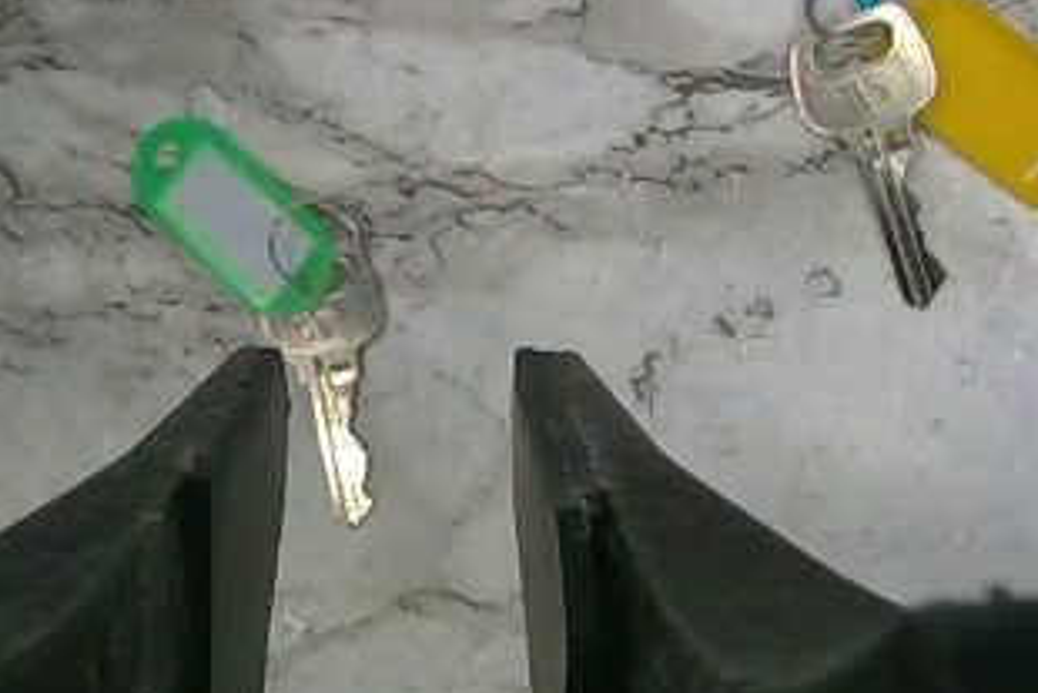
**Question:** With the gripper opened to 1 cm, will the green-tagged key located at (202, 189) fit between the fingers? (Y/N)
**Answer:** N.

**Question:** So how far away from us is the green-tagged key located at (202, 189) in this picture? [centimetres]
**Answer:** Roughly 25.8 cm.

**Question:** Give an estimate of the overall length of the green-tagged key located at (202, 189). [centimetres]
**Answer:** Roughly 4.9 cm.

